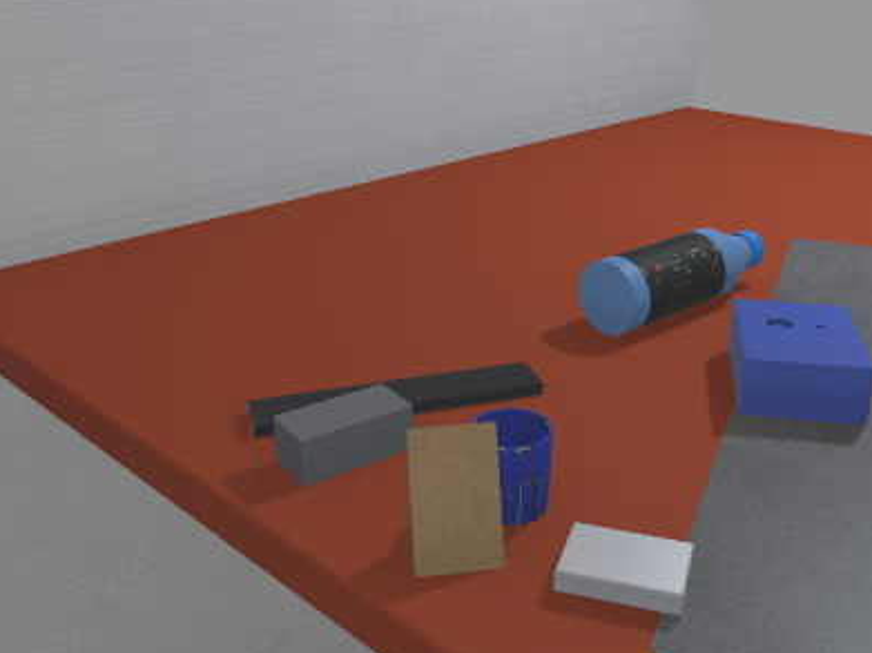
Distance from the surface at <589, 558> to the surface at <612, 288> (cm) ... 27.8
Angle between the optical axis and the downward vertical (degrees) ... 67
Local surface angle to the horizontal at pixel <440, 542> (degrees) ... 67
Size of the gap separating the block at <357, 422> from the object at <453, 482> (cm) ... 7.3
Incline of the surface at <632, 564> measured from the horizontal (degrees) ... 0
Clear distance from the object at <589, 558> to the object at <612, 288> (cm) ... 23.7
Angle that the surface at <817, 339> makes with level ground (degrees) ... 0
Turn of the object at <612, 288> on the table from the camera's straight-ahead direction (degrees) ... 52
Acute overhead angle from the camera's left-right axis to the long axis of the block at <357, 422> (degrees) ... 34
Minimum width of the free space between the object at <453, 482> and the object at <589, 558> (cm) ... 2.5
